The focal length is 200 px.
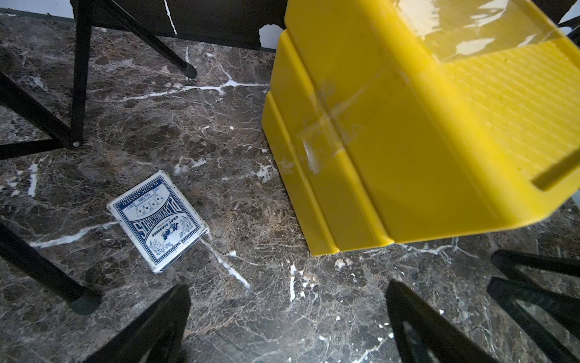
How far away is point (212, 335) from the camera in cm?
21.8

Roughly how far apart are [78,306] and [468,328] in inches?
18.52

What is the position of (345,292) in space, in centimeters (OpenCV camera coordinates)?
(8.0, 14.3, 26.7)

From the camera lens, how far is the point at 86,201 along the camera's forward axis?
0.774 feet

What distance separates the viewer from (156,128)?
0.289m

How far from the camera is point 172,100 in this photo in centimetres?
31.2

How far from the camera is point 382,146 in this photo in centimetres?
12.7

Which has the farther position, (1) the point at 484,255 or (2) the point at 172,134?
(1) the point at 484,255

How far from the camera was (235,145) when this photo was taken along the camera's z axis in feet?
1.011

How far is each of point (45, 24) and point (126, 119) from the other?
207 mm

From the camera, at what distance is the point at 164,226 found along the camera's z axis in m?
0.229

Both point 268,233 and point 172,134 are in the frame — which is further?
point 172,134

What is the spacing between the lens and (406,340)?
82mm

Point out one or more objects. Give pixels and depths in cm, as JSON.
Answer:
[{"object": "blue playing-card box", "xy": [158, 224], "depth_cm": 22.8}]

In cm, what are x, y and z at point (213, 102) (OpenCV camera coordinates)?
(-11.6, -11.2, 32.9)

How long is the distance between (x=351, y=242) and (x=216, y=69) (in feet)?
1.108

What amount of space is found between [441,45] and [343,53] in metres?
0.053

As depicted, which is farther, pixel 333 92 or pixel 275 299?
pixel 275 299
